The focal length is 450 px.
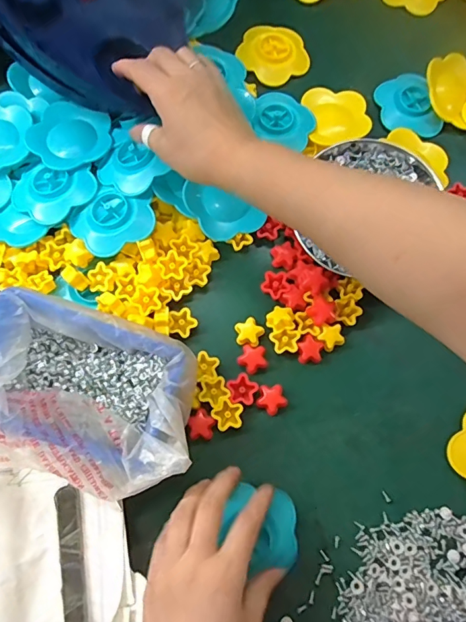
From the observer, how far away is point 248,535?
31.2 cm

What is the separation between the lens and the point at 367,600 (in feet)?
1.16

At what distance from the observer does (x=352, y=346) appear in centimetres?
41.3

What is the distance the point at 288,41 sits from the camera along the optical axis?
0.49 m

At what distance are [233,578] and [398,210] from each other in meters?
0.25

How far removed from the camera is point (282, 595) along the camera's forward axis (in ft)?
1.17

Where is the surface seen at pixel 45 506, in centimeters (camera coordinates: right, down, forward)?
(-15.2, 15.8, 36.4)

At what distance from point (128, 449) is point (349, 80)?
443mm

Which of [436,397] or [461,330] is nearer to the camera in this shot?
[461,330]

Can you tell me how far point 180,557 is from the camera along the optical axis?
11.97 inches

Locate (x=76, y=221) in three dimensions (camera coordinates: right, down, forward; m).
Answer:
(-0.143, -0.081, 0.409)

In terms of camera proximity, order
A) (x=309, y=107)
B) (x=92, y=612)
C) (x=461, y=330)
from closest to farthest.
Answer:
(x=461, y=330), (x=92, y=612), (x=309, y=107)

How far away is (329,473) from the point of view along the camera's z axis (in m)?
0.38

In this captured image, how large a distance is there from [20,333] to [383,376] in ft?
1.01

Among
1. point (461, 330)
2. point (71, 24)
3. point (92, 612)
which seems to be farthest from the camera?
point (71, 24)

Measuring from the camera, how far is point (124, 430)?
34.2cm

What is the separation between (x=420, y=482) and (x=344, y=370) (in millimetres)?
112

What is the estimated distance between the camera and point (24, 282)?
1.330ft

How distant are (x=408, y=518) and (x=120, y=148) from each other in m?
0.41

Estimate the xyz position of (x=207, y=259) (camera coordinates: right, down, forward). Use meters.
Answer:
(-0.024, -0.048, 0.421)

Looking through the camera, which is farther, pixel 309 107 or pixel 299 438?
pixel 309 107

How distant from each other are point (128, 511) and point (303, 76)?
1.517ft

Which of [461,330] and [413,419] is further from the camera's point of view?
[413,419]
